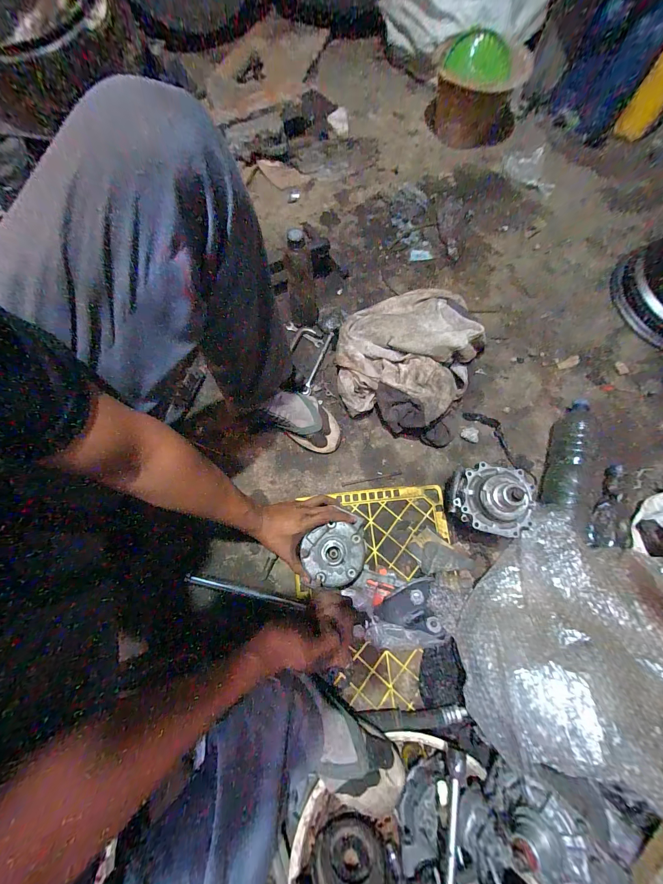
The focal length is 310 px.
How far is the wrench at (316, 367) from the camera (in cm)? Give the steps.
Edges: (331, 332), (304, 393)
Physical size across the view ≈ 16.5 cm
Apparent size = √((331 − 304)² + (393 − 332)²) = 67 px
Distance = focal length × physical size ÷ apparent size = 310 × 16.5 ÷ 67 = 76.3 cm
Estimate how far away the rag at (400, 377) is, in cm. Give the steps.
Edges: (431, 288), (431, 446)
Physical size across the view ≈ 36.2 cm
Apparent size = 446 − 288 = 158 px
Distance = focal length × physical size ÷ apparent size = 310 × 36.2 ÷ 158 = 71.0 cm
